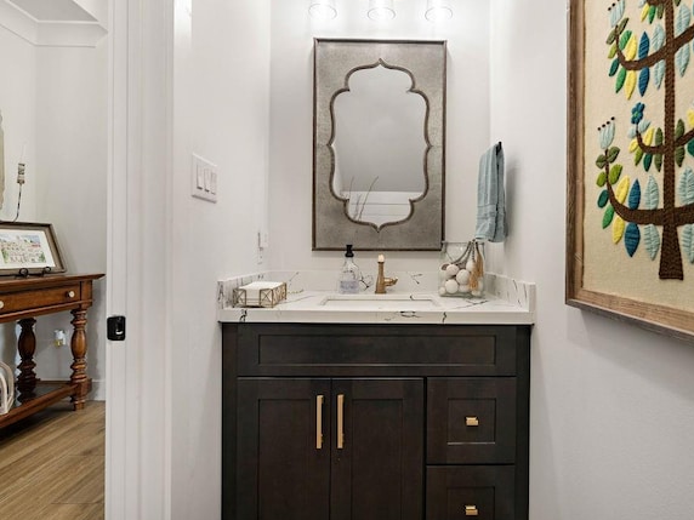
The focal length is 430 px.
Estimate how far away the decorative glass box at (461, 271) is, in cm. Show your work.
Edge pixels: (474, 238), (474, 296)
True span ≈ 26.1 cm
Span in the image = 296 − 238 = 58 px
Depth = focal length × true span ÷ span in the image = 430 × 26.1 ÷ 58 = 193.5 cm
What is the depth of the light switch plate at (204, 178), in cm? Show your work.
Edge pixels: (204, 158), (203, 200)
True span ≈ 12.7 cm
Span in the image = √((204 − 203)² + (200 − 158)²) = 42 px
Depth = focal length × true span ÷ span in the image = 430 × 12.7 ÷ 42 = 130.0 cm
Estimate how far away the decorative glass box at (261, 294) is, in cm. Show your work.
Edge pixels: (234, 294), (287, 294)
True span ≈ 18.7 cm
Span in the image = 287 − 234 = 53 px
Depth = focal length × true span ÷ span in the image = 430 × 18.7 ÷ 53 = 151.7 cm
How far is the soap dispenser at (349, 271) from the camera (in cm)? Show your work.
Edge pixels: (351, 244), (349, 293)
True span ≈ 24.0 cm
Span in the image = √((351 − 349)² + (293 − 244)²) = 49 px
Depth = focal length × true span ÷ span in the image = 430 × 24.0 ÷ 49 = 210.6 cm
